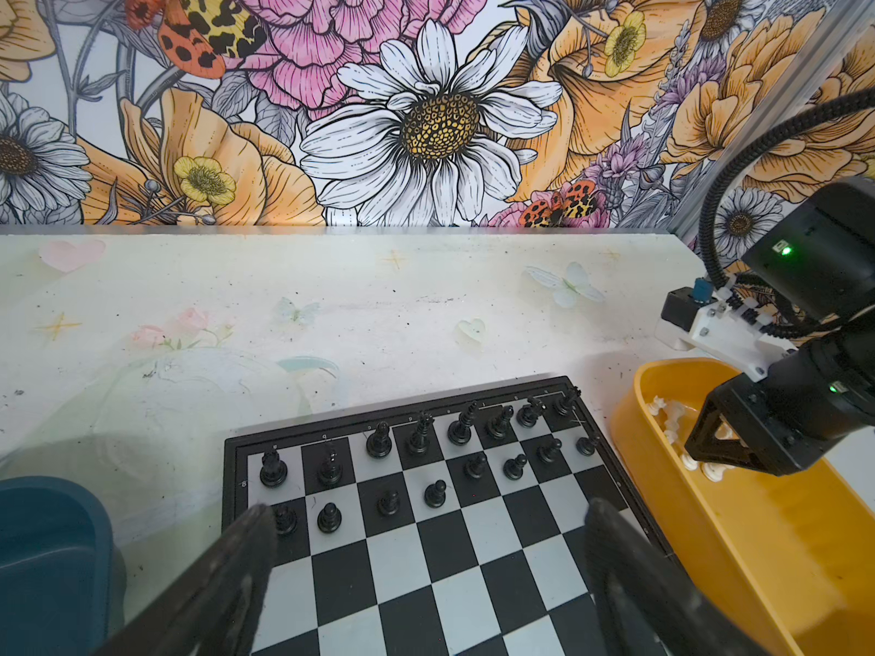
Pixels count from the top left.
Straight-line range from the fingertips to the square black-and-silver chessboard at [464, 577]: 19 centimeters.
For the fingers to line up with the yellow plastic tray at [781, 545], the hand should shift 32 centimeters right.
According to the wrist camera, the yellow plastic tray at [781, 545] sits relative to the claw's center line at 24 centimeters down.
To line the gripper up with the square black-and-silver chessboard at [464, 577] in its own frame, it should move 2 centimeters right and 17 centimeters down.
